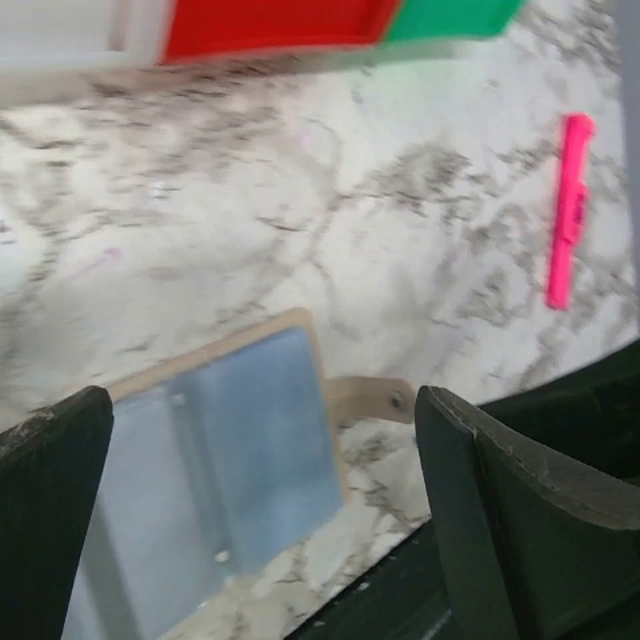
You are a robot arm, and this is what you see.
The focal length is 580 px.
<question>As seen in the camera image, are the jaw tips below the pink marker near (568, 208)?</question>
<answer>yes</answer>
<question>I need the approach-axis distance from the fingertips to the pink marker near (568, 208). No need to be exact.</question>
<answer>28 centimeters</answer>
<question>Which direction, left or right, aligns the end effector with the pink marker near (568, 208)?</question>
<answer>right</answer>
